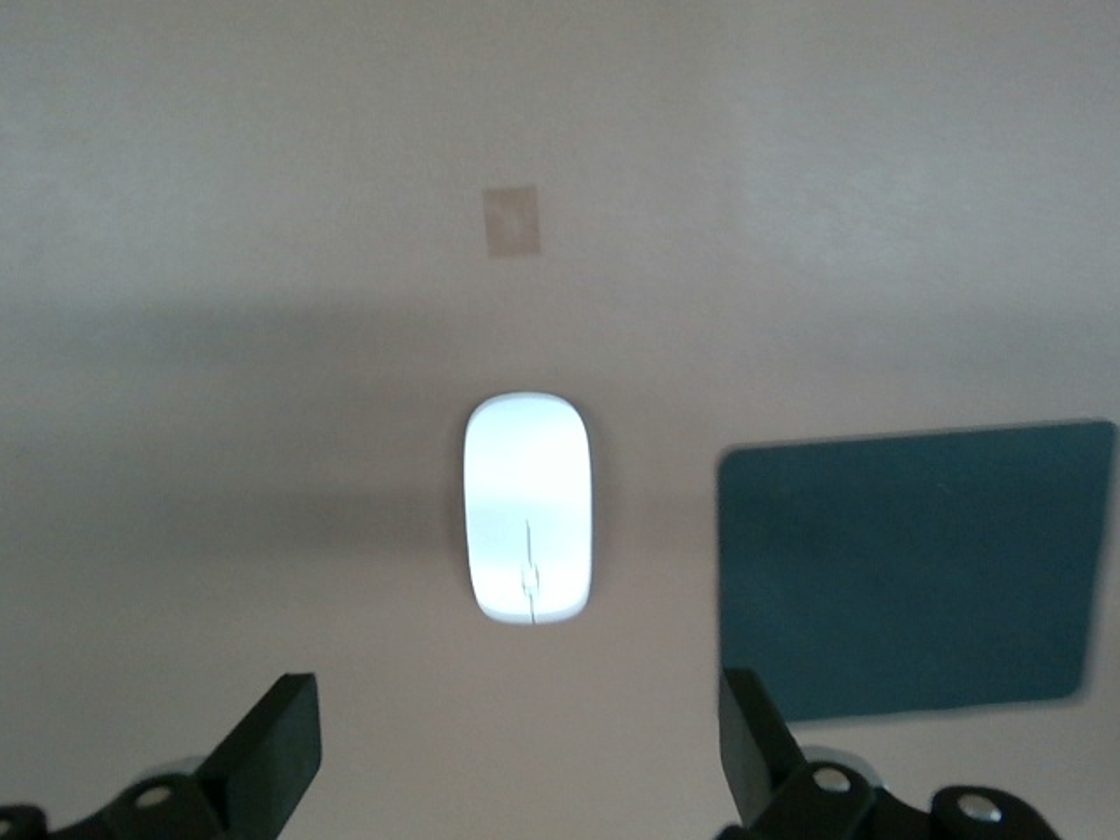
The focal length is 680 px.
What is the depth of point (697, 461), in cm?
33.2
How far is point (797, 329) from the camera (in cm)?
31.9
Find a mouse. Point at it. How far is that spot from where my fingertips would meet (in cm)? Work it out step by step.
Where the fingertips would meet: pixel (522, 684), depth ≈ 16.4 cm
Mouse: pixel (527, 450), depth ≈ 31.9 cm
Ahead = object depth − fingertip depth = 31.9 − 16.4 = 15.5 cm
Right of the fingertips ≈ -0.7 cm
Down from the fingertips ≈ -5.1 cm
Total distance = √(ahead² + right² + down²) = √(15.5² + (-0.7)² + (-5.1)²) = 16.3 cm
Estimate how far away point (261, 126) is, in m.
0.288
